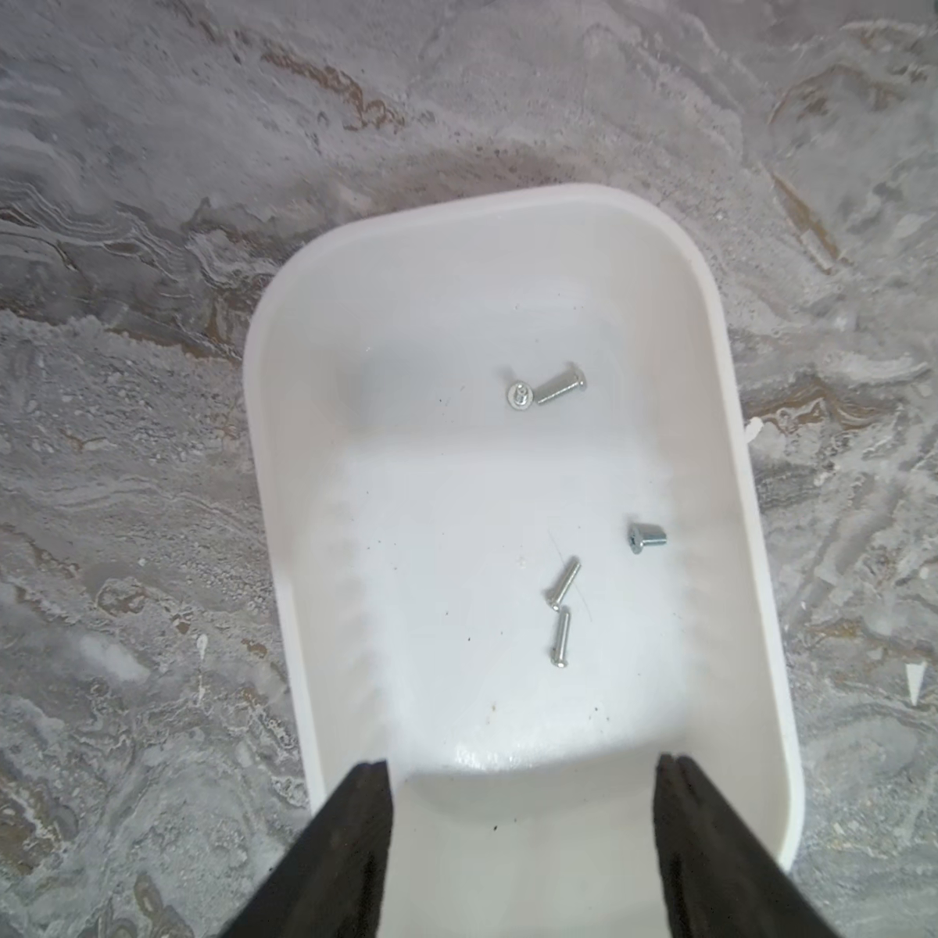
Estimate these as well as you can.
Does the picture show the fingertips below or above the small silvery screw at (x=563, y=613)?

In the picture, the fingertips are below the small silvery screw at (x=563, y=613).

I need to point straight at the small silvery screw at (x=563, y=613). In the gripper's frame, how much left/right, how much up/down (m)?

You'd move 0.018 m right and 0.066 m down.

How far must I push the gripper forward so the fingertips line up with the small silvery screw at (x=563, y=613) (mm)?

119 mm ahead.

